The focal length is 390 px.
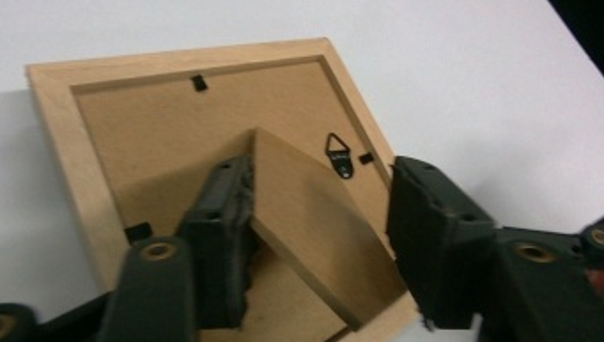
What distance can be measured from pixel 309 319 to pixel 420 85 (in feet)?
0.59

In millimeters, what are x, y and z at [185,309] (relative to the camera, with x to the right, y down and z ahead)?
(-17, 20, 55)

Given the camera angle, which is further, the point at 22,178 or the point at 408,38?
the point at 408,38

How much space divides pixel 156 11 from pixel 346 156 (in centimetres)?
10.9

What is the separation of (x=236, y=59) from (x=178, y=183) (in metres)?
0.06

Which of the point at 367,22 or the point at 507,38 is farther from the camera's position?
the point at 507,38

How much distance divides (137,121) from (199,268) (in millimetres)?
67

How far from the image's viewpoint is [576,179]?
0.981 feet

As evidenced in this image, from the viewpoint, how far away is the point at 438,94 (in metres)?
0.26

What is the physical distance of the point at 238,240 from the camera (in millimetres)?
78

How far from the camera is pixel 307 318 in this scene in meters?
0.12

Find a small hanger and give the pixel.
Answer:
(339,155)

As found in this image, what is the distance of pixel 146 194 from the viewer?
112mm

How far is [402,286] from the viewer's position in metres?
0.09

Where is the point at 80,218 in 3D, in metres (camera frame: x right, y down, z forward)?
(-0.058, 0.013, 0.099)

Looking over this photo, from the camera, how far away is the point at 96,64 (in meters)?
0.12

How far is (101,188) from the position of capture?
0.10m
